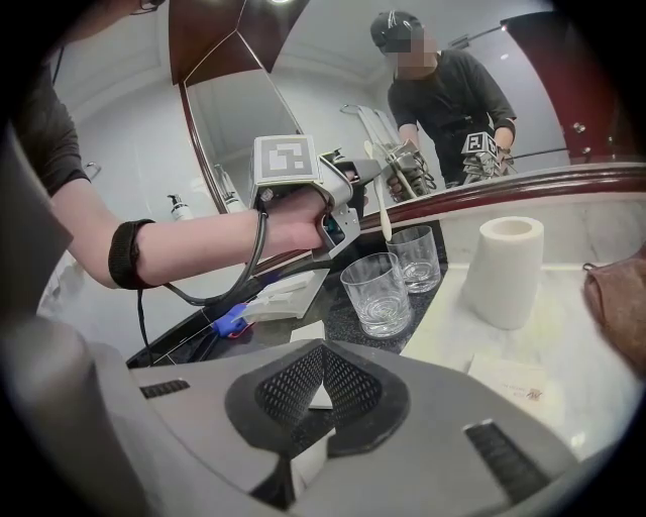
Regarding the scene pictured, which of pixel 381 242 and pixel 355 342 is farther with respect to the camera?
pixel 381 242

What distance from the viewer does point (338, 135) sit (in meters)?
0.777

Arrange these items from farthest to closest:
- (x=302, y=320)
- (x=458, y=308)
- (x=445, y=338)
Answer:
(x=302, y=320)
(x=458, y=308)
(x=445, y=338)

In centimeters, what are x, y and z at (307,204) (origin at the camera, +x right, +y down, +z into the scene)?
(-2.0, -6.8, 17.2)

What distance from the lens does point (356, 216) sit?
0.620ft

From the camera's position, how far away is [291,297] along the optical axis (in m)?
0.330

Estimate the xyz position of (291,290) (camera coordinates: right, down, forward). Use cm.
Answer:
(-8.8, 7.5, 39.6)

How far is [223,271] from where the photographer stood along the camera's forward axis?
1.604 feet

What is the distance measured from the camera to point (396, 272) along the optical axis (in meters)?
0.163

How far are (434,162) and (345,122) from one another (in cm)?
91.5

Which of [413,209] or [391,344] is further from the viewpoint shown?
[413,209]

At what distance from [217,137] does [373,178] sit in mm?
1748

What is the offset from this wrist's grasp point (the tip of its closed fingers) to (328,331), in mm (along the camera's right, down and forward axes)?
(14, 65, 139)

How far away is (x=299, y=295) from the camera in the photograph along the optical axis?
0.339 meters

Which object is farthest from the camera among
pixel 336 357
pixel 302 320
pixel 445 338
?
pixel 302 320

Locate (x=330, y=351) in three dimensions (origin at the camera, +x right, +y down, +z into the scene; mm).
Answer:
(4, 58, 90)

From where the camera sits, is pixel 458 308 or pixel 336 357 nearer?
pixel 336 357

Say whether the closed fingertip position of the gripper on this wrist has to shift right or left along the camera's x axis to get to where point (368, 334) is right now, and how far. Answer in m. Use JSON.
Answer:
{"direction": "right", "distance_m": 0.070}

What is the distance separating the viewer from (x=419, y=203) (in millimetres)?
232

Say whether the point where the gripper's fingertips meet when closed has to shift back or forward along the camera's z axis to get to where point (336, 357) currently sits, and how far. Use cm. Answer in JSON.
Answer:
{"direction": "back", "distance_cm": 2.2}

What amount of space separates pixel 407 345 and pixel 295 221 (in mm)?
201

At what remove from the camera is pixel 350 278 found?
0.695ft

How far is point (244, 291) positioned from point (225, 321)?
13.6 centimetres

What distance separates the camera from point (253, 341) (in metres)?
0.308

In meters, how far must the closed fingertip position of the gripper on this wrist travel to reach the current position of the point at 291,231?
0.116

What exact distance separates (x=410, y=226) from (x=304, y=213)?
0.685 feet

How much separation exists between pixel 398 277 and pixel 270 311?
0.914 ft
